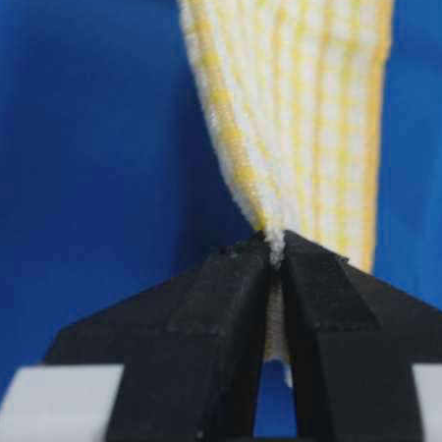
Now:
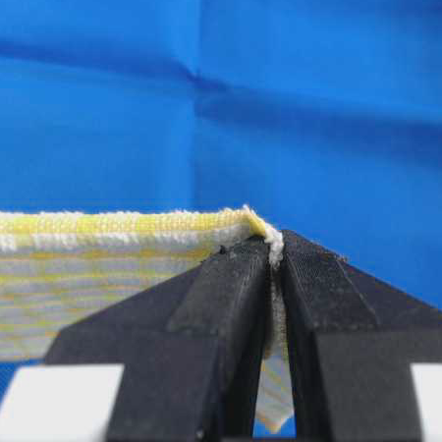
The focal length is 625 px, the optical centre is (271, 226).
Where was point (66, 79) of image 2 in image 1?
out of view
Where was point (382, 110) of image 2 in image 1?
out of view
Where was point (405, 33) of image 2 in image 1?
out of view
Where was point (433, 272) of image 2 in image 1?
out of view
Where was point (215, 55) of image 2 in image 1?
out of view
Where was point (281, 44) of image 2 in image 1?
out of view
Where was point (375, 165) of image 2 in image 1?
out of view
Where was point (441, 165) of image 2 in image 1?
out of view
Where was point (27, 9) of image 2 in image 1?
out of view
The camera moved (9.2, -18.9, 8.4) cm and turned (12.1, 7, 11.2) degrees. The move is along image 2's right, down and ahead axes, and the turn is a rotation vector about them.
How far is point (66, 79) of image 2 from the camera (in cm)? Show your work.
Match in image 1: out of view, so can't triangulate
Estimated depth ≈ 35.6 cm
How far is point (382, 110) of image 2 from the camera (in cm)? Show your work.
Match in image 1: out of view, so can't triangulate
Estimated depth ≈ 39.2 cm
